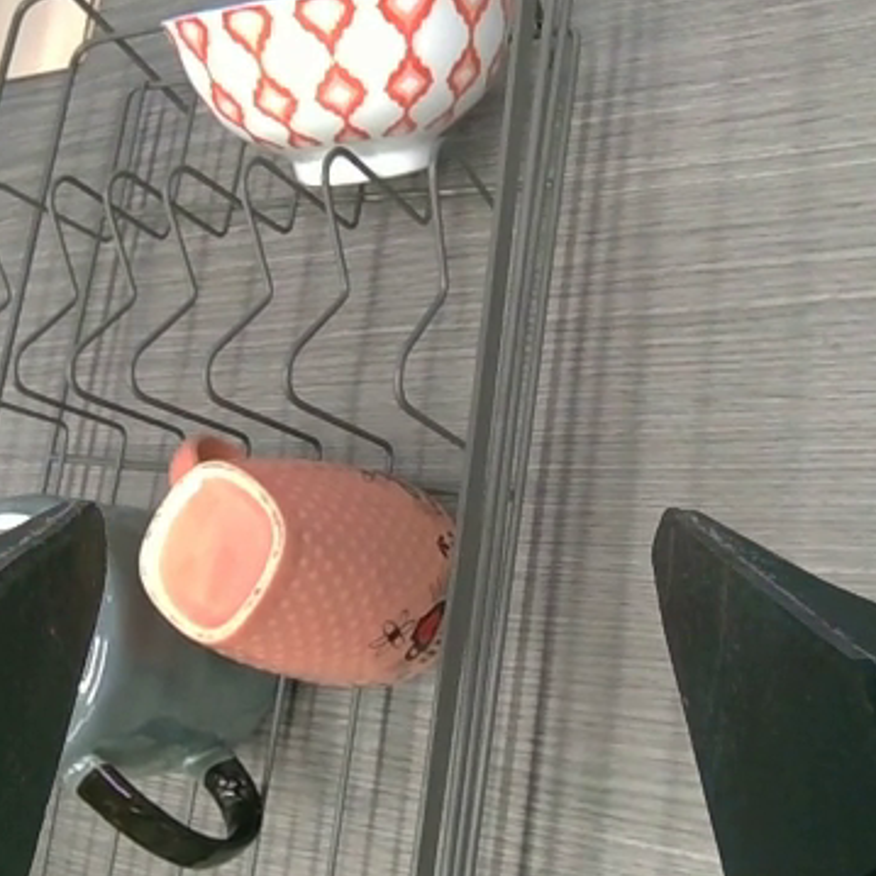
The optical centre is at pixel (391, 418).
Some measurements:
Tell me the x, y, z offset in cm from the gripper's fingertips to the mug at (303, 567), along camera axes x right, y down, z forward.
(-1.9, 1.9, 8.9)
